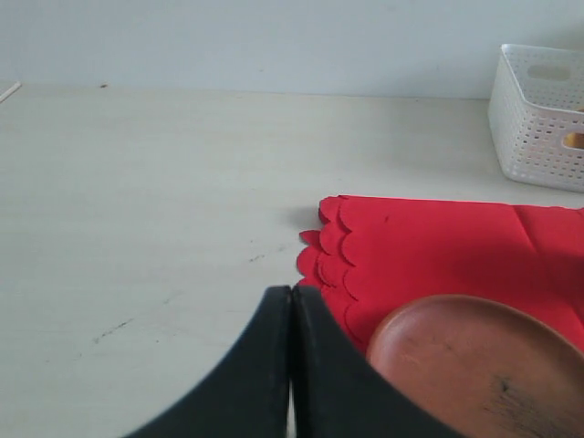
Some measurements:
The gap between the jaw tips and the plate at pixel <465, 366> is about twenty-one centimetres.
